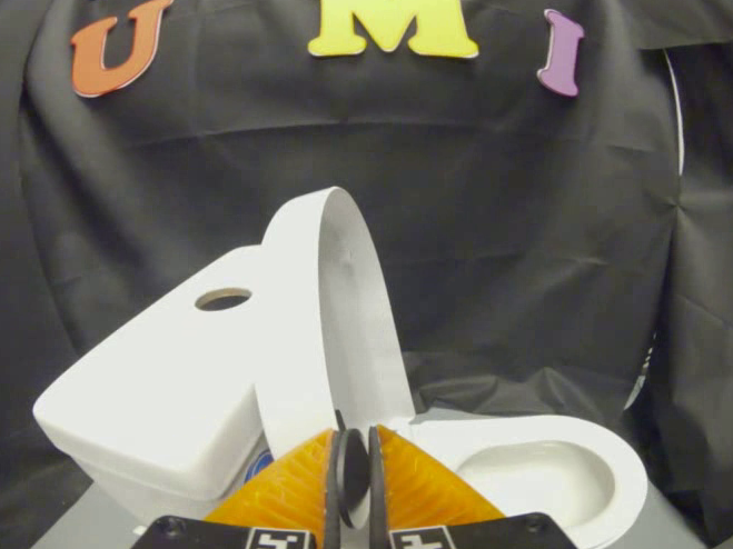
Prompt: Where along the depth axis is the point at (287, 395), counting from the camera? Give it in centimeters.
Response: around 13.7 cm

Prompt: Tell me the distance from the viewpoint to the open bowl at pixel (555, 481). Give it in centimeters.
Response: around 45.9 cm

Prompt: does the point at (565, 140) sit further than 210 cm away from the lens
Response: no

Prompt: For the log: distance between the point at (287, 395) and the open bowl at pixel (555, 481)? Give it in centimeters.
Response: around 60.6 cm

